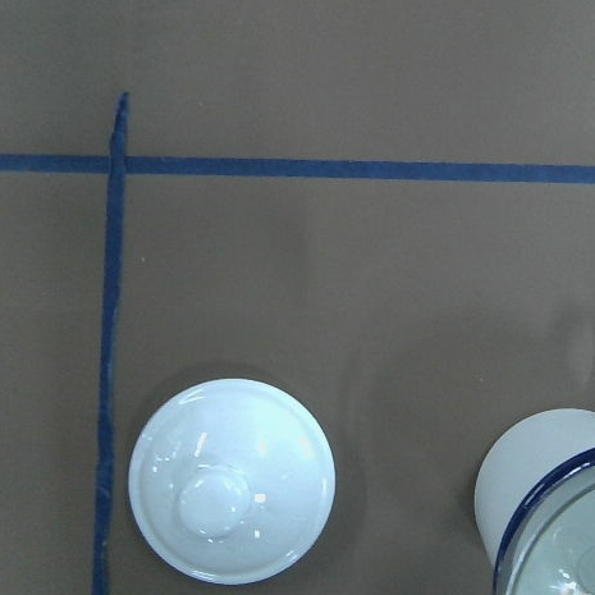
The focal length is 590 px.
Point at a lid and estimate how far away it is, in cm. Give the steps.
Location: (233, 466)
Edges: (158, 554), (304, 408)
Apparent size = sqrt((304 - 158)^2 + (554 - 408)^2) = 206 px
True size: about 10.5 cm
Distance from the camera = focal length * true size / apparent size = 590 * 10.5 / 206 = 30.1 cm
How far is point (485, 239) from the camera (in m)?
0.321
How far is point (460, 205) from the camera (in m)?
0.322
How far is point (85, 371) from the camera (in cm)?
32.8
